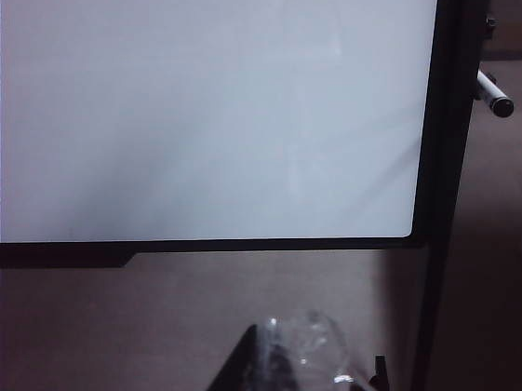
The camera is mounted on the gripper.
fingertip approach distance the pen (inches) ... 10.2
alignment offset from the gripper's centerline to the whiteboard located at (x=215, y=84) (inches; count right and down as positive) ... [-3.0, +2.1]
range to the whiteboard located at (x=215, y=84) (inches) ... 14.9
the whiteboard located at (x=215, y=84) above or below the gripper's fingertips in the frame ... above
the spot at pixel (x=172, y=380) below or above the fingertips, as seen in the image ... below
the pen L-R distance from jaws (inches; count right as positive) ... +6.1
